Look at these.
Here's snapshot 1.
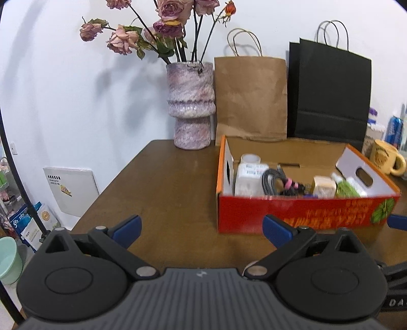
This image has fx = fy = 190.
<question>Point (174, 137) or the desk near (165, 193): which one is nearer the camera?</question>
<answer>desk near (165, 193)</answer>
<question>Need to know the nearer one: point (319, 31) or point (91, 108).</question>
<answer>point (319, 31)</answer>
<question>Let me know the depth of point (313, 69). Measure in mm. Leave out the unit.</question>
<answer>380</answer>
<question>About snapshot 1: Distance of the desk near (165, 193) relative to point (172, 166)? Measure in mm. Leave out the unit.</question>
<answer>107</answer>
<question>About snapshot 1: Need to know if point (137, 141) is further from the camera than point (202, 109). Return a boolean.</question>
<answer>True</answer>
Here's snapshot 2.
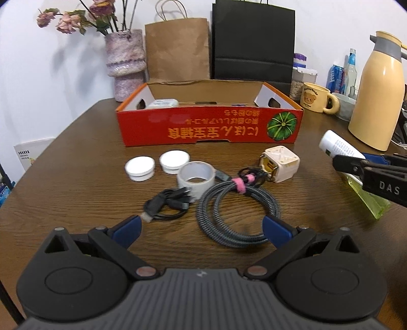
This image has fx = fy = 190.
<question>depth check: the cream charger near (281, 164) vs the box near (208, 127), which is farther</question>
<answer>box</answer>
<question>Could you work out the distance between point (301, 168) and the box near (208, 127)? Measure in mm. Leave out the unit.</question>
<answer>168</answer>
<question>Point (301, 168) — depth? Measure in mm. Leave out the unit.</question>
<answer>277</answer>
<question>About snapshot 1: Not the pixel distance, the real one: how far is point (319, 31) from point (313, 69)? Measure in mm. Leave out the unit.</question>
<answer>205</answer>
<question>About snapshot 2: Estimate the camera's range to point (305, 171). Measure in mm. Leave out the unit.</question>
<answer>274</answer>
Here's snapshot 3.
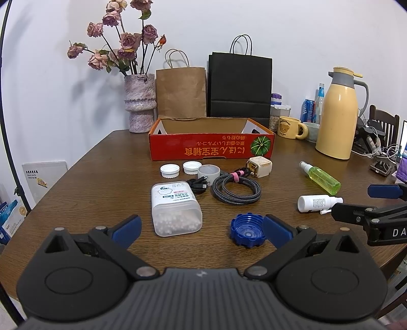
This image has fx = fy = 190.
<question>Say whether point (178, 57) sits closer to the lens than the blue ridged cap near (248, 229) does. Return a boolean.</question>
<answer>False</answer>
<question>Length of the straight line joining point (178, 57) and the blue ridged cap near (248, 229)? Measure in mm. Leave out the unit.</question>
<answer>765</answer>
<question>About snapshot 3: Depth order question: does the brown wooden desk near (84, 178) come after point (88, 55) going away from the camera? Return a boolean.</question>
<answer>False</answer>
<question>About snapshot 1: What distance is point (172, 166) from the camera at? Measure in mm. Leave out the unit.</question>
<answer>449</answer>
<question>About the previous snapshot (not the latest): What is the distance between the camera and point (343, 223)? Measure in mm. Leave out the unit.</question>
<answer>187</answer>
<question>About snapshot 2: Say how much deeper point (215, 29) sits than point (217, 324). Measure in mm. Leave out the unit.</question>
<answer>407</answer>
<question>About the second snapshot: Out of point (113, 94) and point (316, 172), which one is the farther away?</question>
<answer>point (113, 94)</answer>
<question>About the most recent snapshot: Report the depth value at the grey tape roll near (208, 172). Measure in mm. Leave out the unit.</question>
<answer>396</answer>
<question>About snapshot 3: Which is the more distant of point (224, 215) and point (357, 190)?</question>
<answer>point (357, 190)</answer>
